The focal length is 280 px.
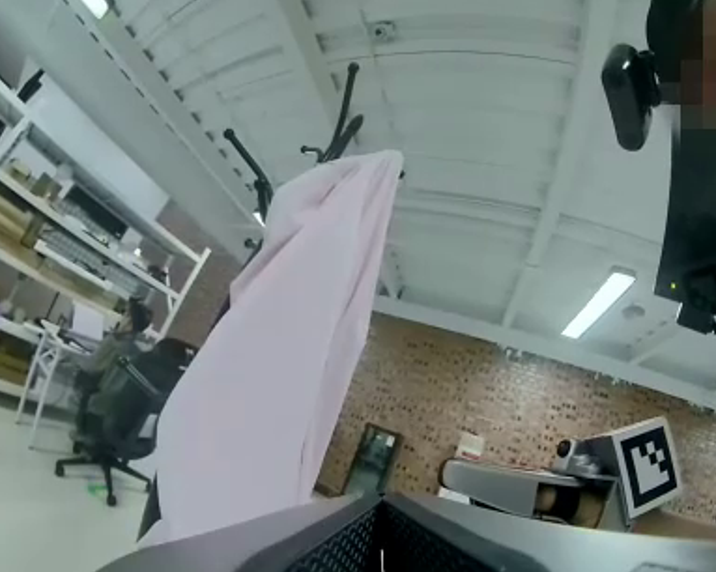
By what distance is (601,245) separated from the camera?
180.5 cm

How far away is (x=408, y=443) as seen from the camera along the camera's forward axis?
107.11 inches

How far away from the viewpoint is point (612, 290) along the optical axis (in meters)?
1.586

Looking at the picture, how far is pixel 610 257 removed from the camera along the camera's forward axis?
1.829 meters

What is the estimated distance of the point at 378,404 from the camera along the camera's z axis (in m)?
3.079

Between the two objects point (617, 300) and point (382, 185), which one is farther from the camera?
point (617, 300)

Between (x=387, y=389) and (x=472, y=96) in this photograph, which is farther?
(x=387, y=389)

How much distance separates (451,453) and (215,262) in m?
5.321

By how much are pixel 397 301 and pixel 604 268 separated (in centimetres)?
248.2

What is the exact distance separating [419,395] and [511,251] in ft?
6.036

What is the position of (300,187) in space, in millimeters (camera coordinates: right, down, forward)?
(-72, -124, 350)

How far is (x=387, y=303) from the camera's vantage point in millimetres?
3856

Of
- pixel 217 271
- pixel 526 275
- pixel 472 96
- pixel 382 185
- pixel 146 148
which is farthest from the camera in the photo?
pixel 217 271

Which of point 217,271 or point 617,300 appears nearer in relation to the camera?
point 617,300

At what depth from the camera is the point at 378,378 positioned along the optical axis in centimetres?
326.4

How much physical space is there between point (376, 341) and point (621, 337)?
3.009m

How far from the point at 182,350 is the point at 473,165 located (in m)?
2.226

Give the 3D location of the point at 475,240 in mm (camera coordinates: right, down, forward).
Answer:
(1077, -448, 2510)

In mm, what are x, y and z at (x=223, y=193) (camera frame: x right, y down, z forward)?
(-1657, -1189, 3362)

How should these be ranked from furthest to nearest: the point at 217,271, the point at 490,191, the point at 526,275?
the point at 217,271 > the point at 526,275 > the point at 490,191

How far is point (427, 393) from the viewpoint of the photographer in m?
2.990

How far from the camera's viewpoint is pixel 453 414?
109.06 inches

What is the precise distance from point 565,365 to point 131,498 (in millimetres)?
4169
